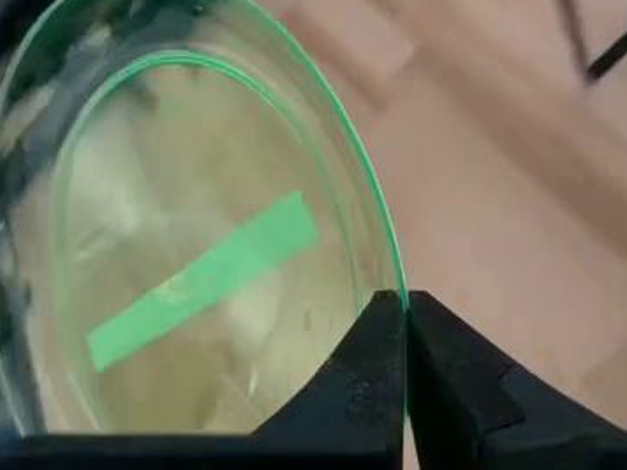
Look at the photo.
Which one is less deep in the scene, the surface at (481, 263) or the surface at (606, 356)?
[A] the surface at (606, 356) [B] the surface at (481, 263)

[A] the surface at (606, 356)

I need the actual distance from the surface at (615, 161) to the surface at (606, 356), not the on-screen one.
[A] 11.6 centimetres [B] 6.9 centimetres

[A] 11.6 centimetres

Give the depth of the surface at (314, 46) relative to the camera.
[A] 90.6 centimetres [B] 30.0 centimetres [C] 52.1 centimetres

[C] 52.1 centimetres

How far does the camera sit from the surface at (182, 467)?
[A] 2.2 centimetres [B] 1.4 centimetres [C] 3.6 centimetres

[C] 3.6 centimetres

